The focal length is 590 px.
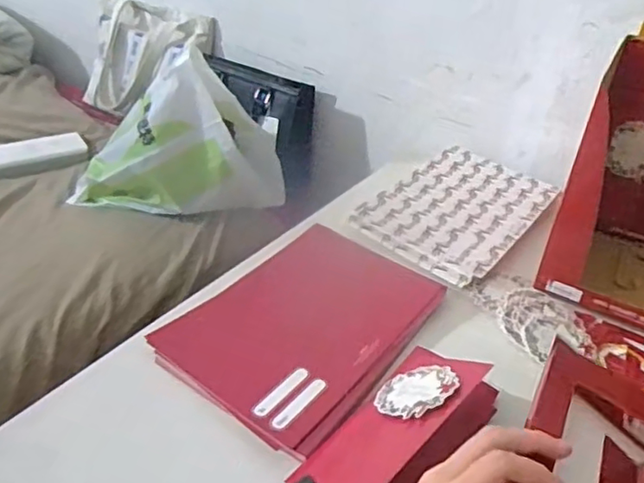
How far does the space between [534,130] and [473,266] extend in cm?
30.4

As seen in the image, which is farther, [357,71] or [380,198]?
[357,71]

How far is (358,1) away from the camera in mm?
925

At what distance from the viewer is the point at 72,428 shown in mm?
510

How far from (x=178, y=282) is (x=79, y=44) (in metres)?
0.834

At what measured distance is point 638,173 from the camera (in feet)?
2.357

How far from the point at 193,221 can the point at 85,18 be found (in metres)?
0.687

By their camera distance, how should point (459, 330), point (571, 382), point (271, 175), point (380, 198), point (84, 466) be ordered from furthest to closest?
point (271, 175)
point (380, 198)
point (459, 330)
point (84, 466)
point (571, 382)

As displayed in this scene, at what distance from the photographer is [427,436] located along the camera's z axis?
45.1 centimetres

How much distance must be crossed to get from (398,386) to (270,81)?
2.146 feet

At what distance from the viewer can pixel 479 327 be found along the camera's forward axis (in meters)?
0.613

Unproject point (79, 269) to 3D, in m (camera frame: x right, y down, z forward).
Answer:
(-0.328, 0.036, 0.800)

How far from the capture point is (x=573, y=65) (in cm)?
79.0

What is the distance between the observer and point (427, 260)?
683 mm

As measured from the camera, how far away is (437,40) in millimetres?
880

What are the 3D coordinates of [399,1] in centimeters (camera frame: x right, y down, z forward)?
(12.0, -37.1, 88.7)

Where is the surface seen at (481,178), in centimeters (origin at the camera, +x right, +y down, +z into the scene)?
(22.8, -9.1, 83.5)

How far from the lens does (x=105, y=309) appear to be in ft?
2.523

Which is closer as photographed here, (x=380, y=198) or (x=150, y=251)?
(x=380, y=198)

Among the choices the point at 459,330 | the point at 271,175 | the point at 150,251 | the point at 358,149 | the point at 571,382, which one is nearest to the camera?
the point at 571,382

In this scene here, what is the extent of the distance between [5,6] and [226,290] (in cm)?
105.3

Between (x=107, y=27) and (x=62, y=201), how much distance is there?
1.512ft

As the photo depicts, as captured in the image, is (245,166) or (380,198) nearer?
(380,198)
